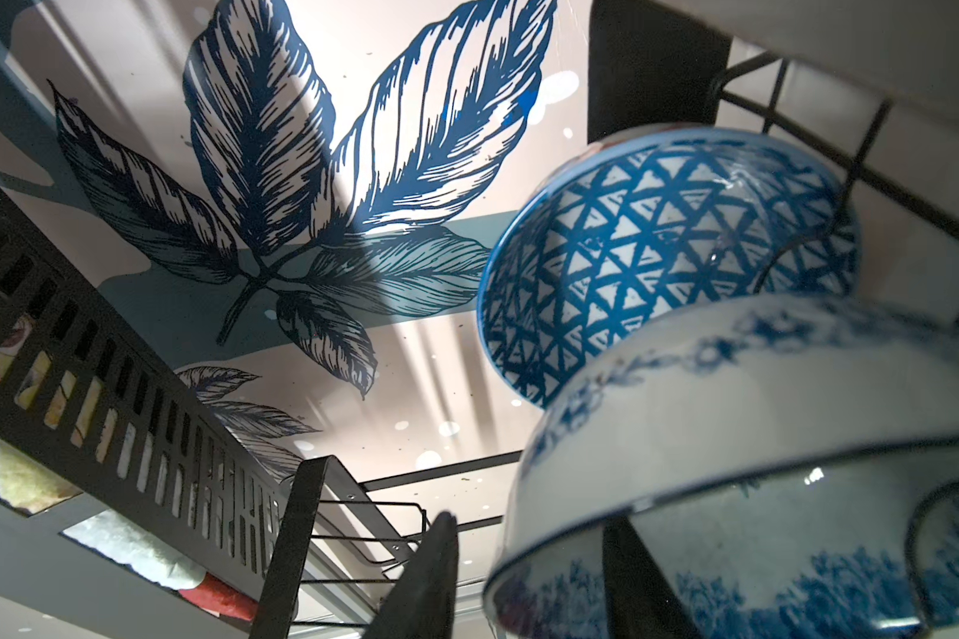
How far should I advance the hand so its fingertips are level with the blue-white floral bowl at x=658, y=224? No need to be exact. Tell me briefly.
Approx. 9 centimetres.

Check whether the blue-white floral bowl at x=658, y=224 lies right of the TCP. Return a boolean.
True

